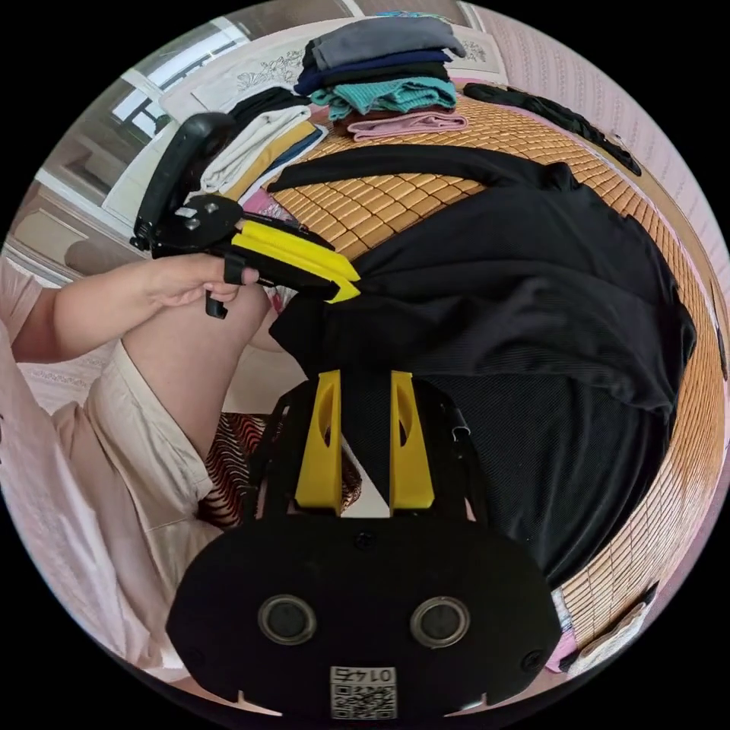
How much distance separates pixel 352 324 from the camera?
0.622 ft

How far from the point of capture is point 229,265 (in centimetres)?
12.5

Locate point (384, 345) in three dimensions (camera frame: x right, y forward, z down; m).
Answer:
(0.018, 0.178, -0.023)

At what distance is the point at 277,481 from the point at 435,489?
5.2cm

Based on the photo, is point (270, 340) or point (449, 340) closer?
point (449, 340)

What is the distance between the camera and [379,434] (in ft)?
0.576

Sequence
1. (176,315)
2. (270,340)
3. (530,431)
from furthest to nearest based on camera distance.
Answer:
(270,340), (176,315), (530,431)

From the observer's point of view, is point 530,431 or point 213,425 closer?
point 530,431

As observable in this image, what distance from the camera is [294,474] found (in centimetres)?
6.5

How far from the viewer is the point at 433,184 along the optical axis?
210 millimetres

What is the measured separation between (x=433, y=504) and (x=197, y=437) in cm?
30.5

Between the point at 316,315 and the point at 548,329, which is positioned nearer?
the point at 548,329

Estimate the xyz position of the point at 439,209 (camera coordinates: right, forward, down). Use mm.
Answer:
(93, 203, -195)

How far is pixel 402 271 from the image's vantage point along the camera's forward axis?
0.600 feet

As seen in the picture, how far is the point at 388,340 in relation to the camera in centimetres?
17.7

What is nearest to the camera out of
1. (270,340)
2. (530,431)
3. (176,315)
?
(530,431)

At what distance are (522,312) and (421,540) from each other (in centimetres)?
18.7

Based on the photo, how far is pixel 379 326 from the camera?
18.1cm

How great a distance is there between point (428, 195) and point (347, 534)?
328 millimetres

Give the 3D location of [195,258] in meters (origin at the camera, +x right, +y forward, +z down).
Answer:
(-0.126, 0.118, -0.086)

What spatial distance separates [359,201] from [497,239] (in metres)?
0.187

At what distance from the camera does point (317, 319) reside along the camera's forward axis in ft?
0.683

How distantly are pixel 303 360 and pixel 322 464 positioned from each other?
16.4 cm
